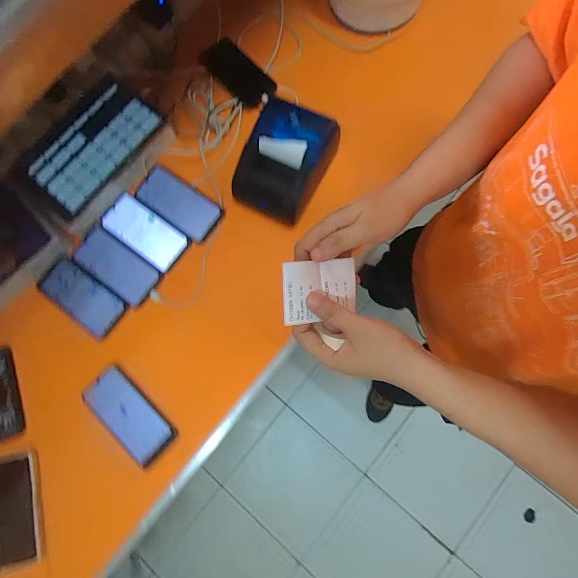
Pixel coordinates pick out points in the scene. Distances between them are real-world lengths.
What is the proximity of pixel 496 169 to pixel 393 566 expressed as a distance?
1.56 metres

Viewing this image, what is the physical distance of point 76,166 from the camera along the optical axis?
23.84 inches

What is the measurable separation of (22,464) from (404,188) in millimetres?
733

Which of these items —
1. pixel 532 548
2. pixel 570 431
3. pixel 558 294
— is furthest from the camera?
pixel 532 548

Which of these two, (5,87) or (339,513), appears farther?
(339,513)

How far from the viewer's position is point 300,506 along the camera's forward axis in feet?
4.46

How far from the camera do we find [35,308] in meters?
0.60

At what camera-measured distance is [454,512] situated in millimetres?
1345

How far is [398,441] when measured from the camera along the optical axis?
4.439 ft

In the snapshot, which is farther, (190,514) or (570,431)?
(190,514)

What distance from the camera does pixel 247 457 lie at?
136.5 centimetres

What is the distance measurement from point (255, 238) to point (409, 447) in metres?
1.21

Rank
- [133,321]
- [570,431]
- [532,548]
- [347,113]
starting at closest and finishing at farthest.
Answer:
1. [570,431]
2. [133,321]
3. [347,113]
4. [532,548]

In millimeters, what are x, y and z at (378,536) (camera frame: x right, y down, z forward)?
(359, 996, 1335)

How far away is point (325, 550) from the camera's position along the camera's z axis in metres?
1.31

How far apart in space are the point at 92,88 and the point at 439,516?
69.85 inches

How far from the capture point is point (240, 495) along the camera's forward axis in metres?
1.36

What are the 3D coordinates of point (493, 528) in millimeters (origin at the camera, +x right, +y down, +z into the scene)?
(808, 945, 1313)

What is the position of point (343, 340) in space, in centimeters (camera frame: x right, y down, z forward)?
(5.3, 5.0, 32.1)

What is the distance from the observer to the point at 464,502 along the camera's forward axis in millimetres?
1350

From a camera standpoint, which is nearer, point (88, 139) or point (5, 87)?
point (5, 87)

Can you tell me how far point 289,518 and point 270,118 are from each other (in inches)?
57.13

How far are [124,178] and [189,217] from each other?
14.7cm
